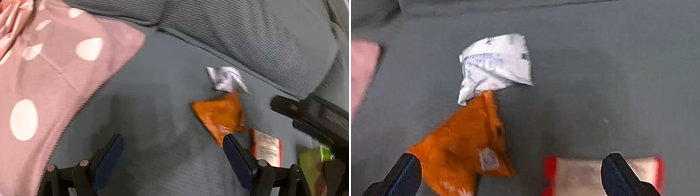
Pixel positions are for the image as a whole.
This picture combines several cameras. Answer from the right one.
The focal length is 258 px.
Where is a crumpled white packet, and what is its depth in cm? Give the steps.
Position in the image: (493, 65)
Opposite edges: (462, 75), (529, 55)
Size in the image = √((529 - 462)² + (75 - 55)²) = 70 px
Physical size ≈ 7.2 cm
Depth = focal length × physical size / size in the image = 258 × 7.2 / 70 = 26.5 cm
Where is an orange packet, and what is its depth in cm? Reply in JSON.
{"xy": [464, 159], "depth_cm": 19.7}
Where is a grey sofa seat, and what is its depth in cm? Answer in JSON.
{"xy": [661, 71], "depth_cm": 23.6}
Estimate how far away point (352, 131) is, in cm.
31.2
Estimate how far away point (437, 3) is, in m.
0.385
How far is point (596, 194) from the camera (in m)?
0.180
